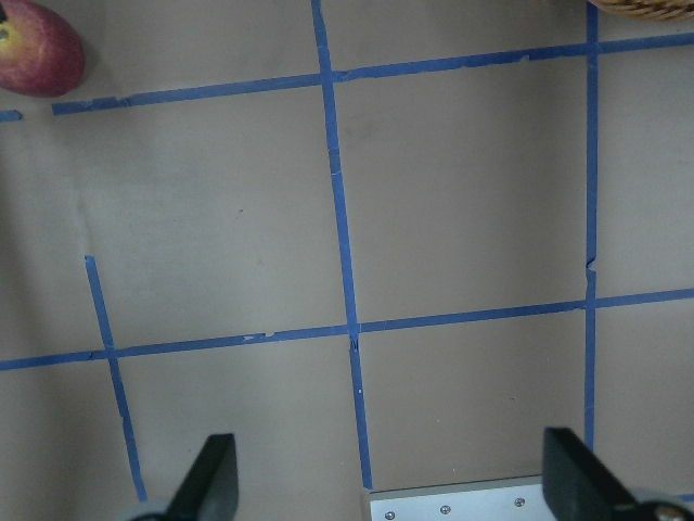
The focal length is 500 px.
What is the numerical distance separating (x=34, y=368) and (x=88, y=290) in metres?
0.107

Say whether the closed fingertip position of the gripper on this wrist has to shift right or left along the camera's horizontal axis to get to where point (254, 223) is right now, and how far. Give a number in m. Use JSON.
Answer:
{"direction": "left", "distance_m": 0.102}

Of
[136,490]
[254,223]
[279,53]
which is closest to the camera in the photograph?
[279,53]

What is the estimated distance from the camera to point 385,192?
0.475m

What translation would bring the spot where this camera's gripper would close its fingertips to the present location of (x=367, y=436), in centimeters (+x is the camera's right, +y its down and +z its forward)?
(0.7, 12.9, 37.5)

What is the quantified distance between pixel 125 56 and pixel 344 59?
194mm

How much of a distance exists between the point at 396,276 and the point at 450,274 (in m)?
0.053

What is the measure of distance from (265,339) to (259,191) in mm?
148

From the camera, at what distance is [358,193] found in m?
0.475

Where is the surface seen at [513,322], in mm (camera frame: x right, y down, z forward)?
(165, 63, 506)

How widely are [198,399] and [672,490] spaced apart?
0.525m

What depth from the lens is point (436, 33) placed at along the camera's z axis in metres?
0.442

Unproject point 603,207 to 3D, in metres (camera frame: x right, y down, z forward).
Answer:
(0.242, -0.050, 0.480)

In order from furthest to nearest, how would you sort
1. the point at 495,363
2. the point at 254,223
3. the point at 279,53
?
the point at 495,363
the point at 254,223
the point at 279,53

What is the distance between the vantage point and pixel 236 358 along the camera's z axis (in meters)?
0.514

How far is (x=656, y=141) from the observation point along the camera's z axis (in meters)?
0.465

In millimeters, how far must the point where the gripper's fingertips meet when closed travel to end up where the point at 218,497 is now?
56

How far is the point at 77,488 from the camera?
549mm

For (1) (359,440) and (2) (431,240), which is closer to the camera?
(2) (431,240)

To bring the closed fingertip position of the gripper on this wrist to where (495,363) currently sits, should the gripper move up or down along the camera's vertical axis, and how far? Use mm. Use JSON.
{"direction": "down", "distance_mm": 47}

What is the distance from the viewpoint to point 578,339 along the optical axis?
0.510 m

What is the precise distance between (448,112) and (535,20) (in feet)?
0.350

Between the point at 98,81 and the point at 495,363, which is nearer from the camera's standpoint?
the point at 98,81

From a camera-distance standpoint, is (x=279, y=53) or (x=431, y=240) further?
(x=431, y=240)

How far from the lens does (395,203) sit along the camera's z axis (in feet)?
1.566

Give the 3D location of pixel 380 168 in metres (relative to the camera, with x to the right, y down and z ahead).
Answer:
(0.029, -0.085, 0.470)

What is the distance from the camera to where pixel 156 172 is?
469 mm
